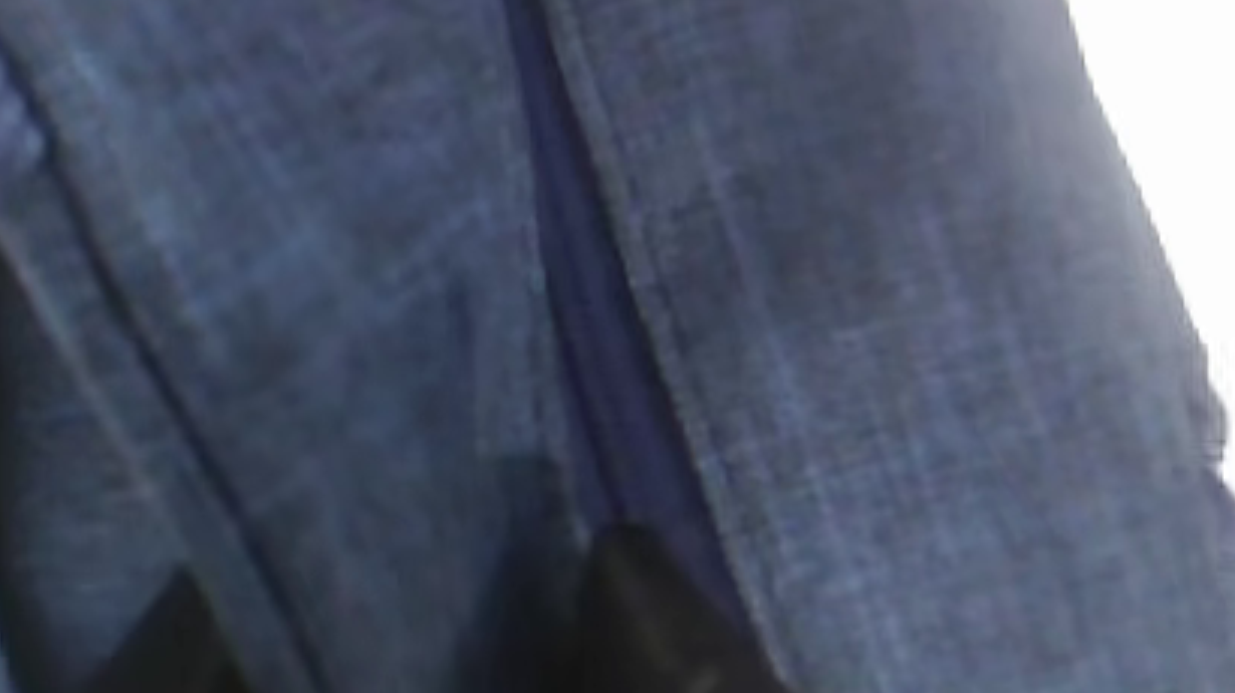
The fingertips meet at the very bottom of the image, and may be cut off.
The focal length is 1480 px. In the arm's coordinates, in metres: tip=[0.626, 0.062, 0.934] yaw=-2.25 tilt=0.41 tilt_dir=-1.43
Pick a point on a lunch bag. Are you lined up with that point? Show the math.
Lunch bag: at (344, 116)
Going straight down, the gripper lands at: (435, 683)
Offset right in the picture ≈ -0.012 m
Offset up in the picture ≈ 0.045 m
Picture right, in the arm's axes = (cos(yaw), sin(yaw)) = (cos(-2.25), sin(-2.25)) = (-0.628, -0.778)
Picture up, in the arm's axes = (-sin(yaw), cos(yaw)) = (0.778, -0.628)
Move = offset right × picture right + offset up × picture up = -0.012 × (-0.628, -0.778) + 0.045 × (0.778, -0.628) = (0.043, -0.019) m
Goal = tip + move = (0.626, 0.062) + (0.043, -0.019) = (0.669, 0.043) m
Length of the move = √(0.043² + (-0.019)²) = 0.047 m
Lined up (within 0.02 m)? 0.047 ≥ 0.02, so no
